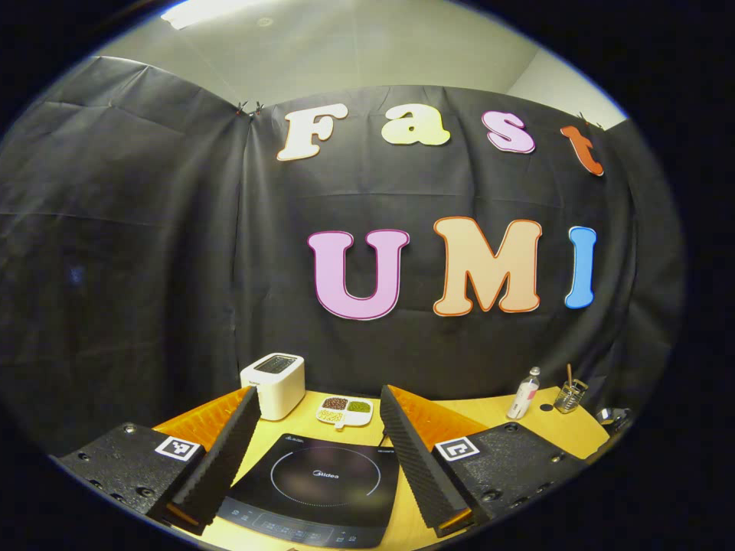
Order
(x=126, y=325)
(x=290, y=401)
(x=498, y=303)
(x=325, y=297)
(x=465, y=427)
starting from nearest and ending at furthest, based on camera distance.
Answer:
(x=465, y=427) < (x=126, y=325) < (x=290, y=401) < (x=498, y=303) < (x=325, y=297)

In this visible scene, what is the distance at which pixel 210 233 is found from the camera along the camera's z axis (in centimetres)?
67.6

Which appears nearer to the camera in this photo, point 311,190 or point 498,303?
point 498,303

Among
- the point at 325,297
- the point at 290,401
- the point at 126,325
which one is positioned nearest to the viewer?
the point at 126,325

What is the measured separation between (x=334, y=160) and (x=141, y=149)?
61.9 centimetres

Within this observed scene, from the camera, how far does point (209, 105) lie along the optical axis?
0.572 meters

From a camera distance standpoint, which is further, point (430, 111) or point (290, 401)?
point (430, 111)

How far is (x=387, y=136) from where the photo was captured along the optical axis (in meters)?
0.692

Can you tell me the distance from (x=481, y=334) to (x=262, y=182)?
948mm

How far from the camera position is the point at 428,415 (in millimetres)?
109

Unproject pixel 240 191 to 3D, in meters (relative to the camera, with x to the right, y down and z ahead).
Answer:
(-0.474, -0.376, 0.803)

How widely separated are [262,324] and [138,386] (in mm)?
494

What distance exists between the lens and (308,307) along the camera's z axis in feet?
2.491

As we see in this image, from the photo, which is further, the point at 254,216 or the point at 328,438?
the point at 254,216

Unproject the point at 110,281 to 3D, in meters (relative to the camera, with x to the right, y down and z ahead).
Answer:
(-0.590, 0.012, 0.332)

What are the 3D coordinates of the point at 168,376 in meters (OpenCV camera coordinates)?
(-0.557, 0.338, 0.473)

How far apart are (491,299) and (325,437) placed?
60.6 cm

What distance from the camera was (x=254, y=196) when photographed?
2.619 feet

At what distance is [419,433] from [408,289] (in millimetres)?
606

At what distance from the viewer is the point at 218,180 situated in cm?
69.2

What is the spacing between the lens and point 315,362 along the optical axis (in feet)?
2.477

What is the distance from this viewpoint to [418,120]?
0.667 meters

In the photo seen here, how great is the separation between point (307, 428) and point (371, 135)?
3.350ft
